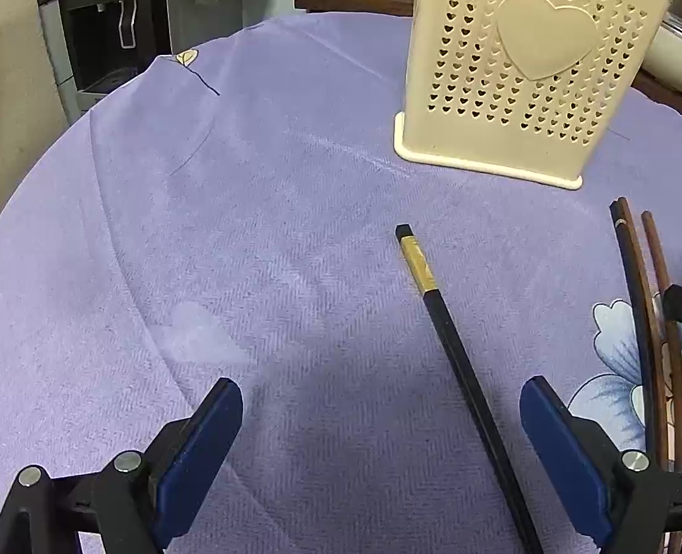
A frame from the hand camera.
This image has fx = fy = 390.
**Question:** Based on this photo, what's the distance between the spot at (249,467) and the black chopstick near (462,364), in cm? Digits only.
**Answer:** 8.9

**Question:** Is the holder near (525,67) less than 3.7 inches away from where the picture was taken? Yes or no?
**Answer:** no

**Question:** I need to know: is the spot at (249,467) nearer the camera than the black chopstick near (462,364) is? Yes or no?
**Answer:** yes

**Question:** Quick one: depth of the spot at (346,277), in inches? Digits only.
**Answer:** 6.8

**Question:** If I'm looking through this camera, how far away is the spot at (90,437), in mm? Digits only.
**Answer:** 121

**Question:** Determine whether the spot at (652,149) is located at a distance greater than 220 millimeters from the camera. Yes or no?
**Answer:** yes

